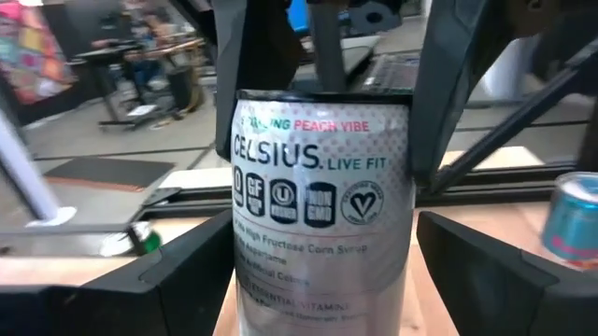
How should I move, left or right, to get my gripper in line with the blue can near column 570, row 234?
Right.
how far ahead along the gripper direction is the blue can near column 570, row 234
In inches, please.
5.6 inches.
How much do I need to move up or down, in my own frame, to center the gripper on the white can near column 324, row 190 in inches?
1.1 inches up.
